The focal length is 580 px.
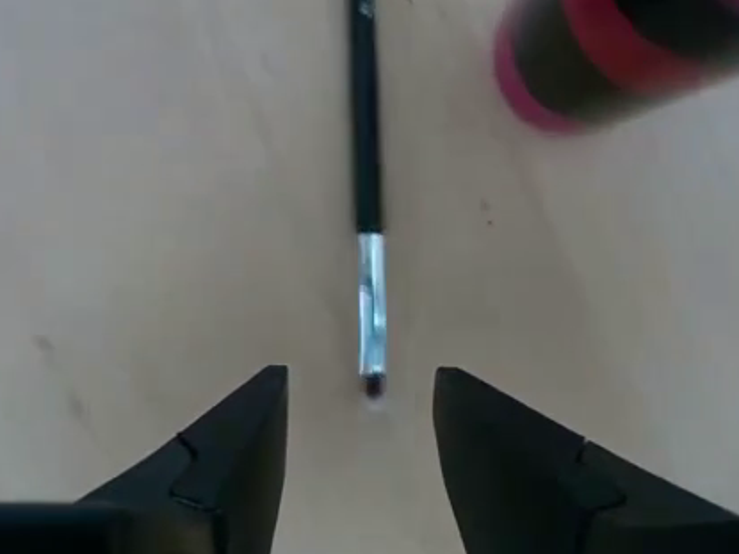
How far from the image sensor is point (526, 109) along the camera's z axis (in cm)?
12.5

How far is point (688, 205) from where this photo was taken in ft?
0.438

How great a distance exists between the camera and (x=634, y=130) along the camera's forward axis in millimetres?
132

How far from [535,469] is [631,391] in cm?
7.6

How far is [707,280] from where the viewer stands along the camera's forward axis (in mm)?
135

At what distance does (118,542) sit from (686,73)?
9.1 centimetres

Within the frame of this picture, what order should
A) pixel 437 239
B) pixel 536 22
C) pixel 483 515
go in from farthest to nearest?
pixel 437 239, pixel 536 22, pixel 483 515

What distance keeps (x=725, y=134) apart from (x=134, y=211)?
130 millimetres

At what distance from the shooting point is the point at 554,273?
0.132m

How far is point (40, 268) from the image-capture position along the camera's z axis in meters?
0.123

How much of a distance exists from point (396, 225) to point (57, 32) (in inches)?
3.36

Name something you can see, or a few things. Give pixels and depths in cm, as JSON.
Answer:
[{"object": "thin dark brush", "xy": [362, 161], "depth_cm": 12.6}]

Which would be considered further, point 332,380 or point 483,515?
point 332,380

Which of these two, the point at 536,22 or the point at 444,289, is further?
the point at 444,289

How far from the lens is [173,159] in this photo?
0.124 meters

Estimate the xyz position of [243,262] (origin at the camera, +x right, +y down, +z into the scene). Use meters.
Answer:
(-0.028, -0.003, 0.126)

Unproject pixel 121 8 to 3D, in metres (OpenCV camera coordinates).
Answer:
(-0.054, -0.058, 0.121)

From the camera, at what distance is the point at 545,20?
10.3 cm
